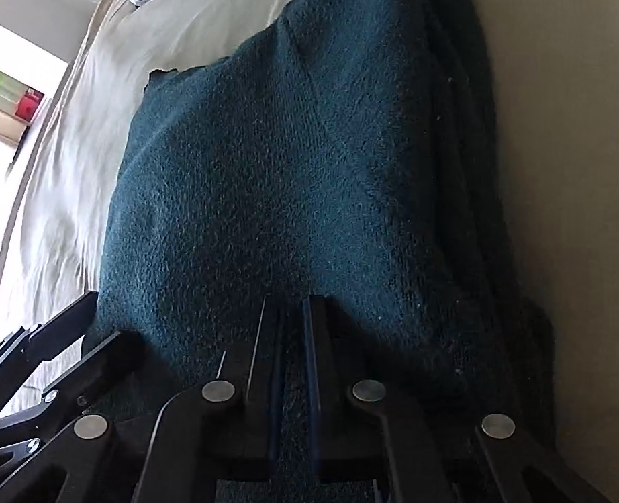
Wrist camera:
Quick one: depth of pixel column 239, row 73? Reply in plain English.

I'd estimate 0.203 metres.

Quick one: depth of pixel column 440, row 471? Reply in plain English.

I'd estimate 0.059 metres.

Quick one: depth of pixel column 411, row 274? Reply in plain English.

I'd estimate 0.106 metres.

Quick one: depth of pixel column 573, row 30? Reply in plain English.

I'd estimate 0.110 metres.

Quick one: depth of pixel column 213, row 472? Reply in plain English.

I'd estimate 0.065 metres.

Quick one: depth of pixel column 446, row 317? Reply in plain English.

I'd estimate 0.100 metres.

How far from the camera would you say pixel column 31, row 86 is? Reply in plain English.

Close to 1.871 metres.

